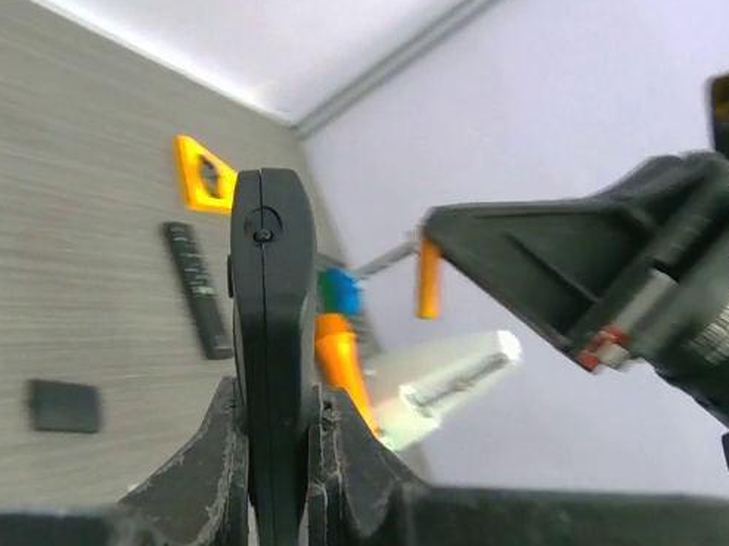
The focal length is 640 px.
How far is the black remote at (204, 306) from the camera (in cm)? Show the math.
Real span ≈ 15.3 cm
Endpoints: (176, 221), (221, 358)
Apparent span = sqrt((221 - 176)^2 + (358 - 221)^2) = 144 px
Distance from the camera = focal length * real span / apparent span = 640 * 15.3 / 144 = 68.0 cm
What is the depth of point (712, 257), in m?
0.25
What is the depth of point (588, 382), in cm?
83.1
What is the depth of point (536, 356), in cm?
86.9
